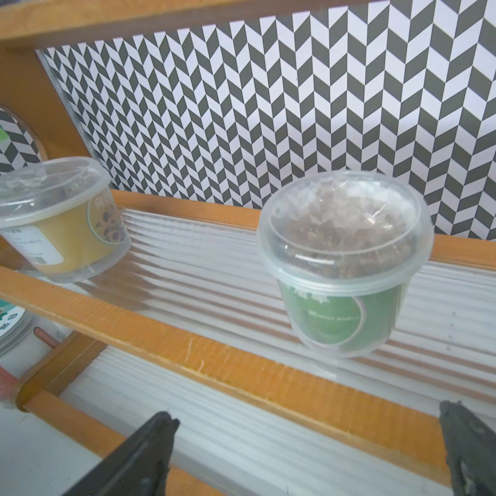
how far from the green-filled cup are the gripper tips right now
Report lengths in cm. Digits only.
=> 6.9
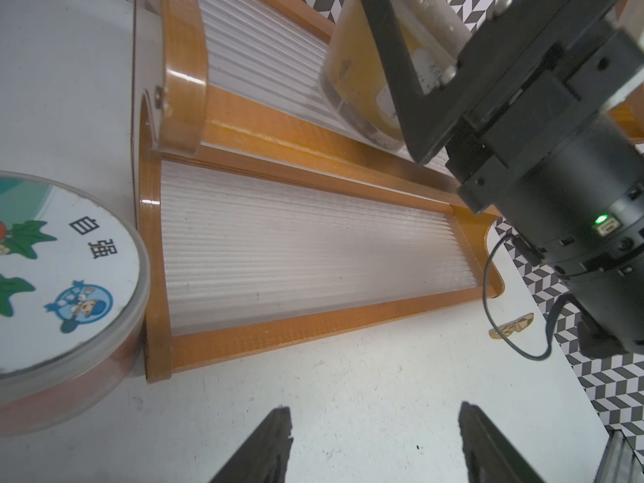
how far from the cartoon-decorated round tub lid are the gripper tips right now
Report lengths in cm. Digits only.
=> 13.1
